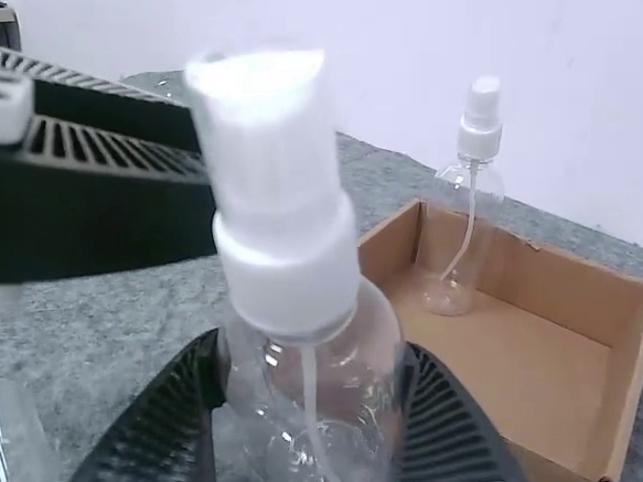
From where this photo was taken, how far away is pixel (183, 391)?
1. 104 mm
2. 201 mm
1.
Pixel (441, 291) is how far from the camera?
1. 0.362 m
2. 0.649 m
1.
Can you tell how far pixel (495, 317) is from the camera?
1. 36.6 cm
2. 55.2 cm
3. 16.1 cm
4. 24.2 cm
1.
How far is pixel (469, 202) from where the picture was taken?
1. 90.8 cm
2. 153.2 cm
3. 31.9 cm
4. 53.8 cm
3.
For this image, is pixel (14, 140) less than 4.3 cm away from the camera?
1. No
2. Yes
1.
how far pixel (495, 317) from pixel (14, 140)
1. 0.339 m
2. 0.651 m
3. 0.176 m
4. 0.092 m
1.
